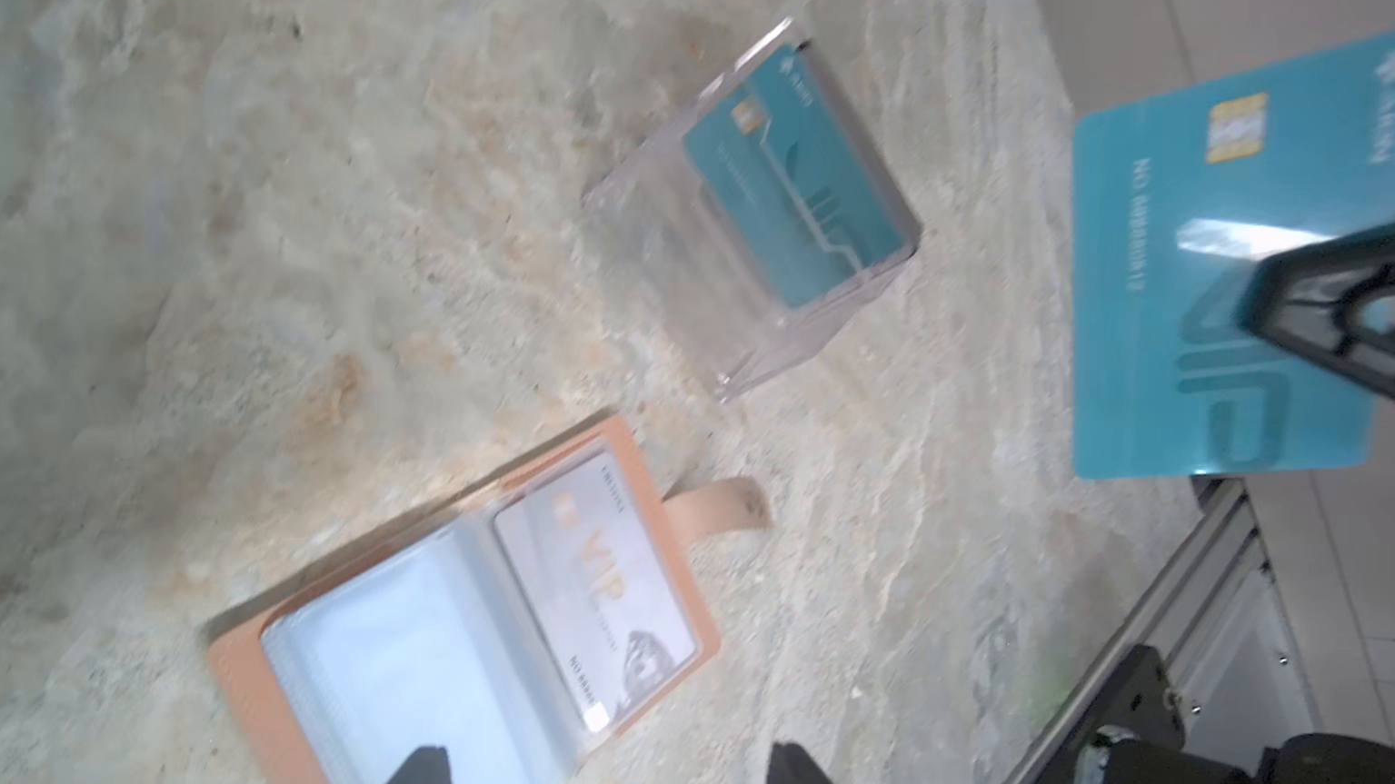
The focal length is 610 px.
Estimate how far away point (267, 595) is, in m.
0.188
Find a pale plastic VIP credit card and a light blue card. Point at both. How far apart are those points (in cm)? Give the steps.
Pale plastic VIP credit card: at (575, 537), depth ≈ 23.1 cm
Light blue card: at (1248, 166), depth ≈ 14.5 cm
Difference across the image ≈ 19.3 cm
Depth difference = 23.1 - 14.5 = 8.6 cm
Total distance = sqrt(difference across the image^2 + depth difference^2) = sqrt(19.3^2 + 8.6^2) = 21.1 cm
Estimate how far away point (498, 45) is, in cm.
24.2
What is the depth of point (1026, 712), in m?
0.356
